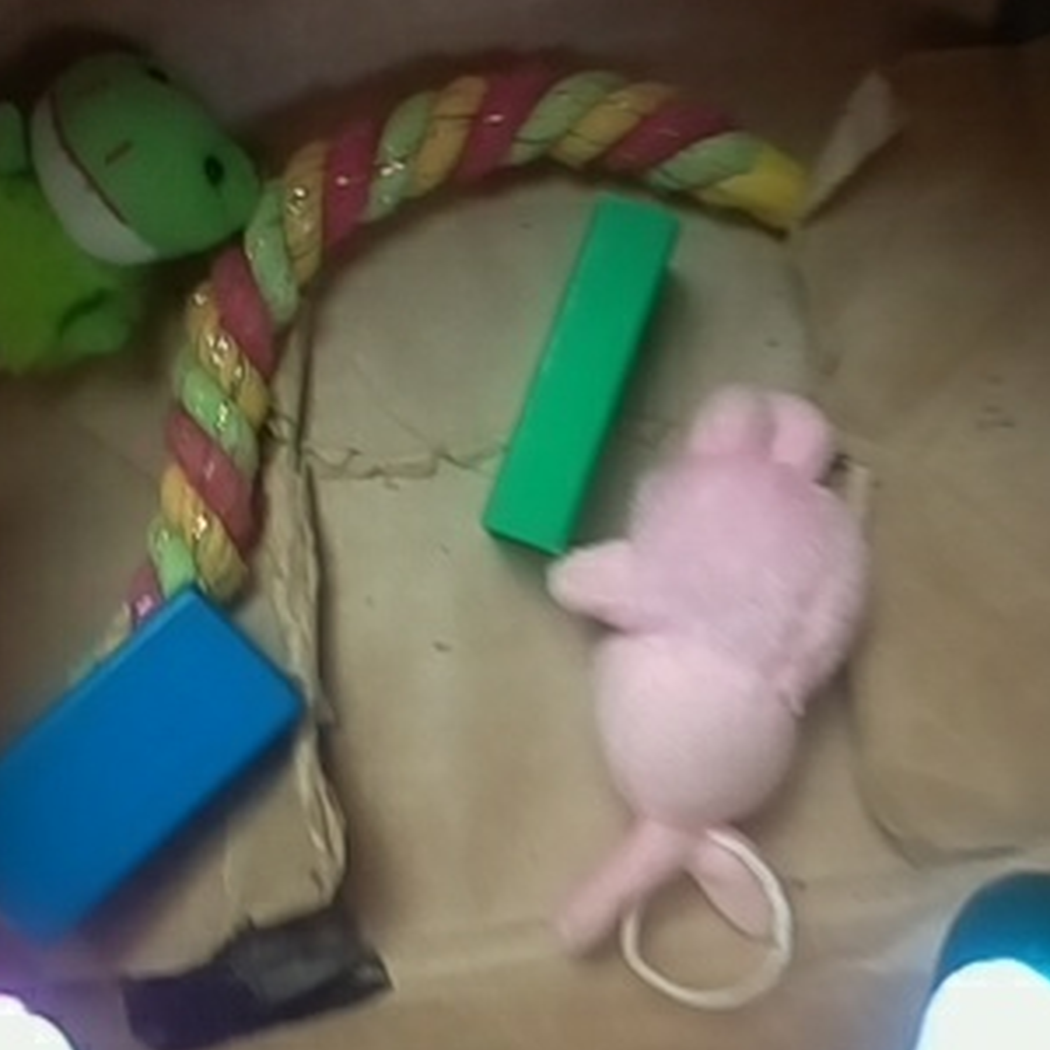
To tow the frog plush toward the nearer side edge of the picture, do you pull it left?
Yes.
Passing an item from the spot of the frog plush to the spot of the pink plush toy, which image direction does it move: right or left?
Right.
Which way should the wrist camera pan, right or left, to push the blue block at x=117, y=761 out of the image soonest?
Right.
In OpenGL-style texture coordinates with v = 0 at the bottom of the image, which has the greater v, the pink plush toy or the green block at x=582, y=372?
The green block.
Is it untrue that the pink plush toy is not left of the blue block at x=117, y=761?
No.
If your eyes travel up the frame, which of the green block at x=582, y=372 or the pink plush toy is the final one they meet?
The green block.
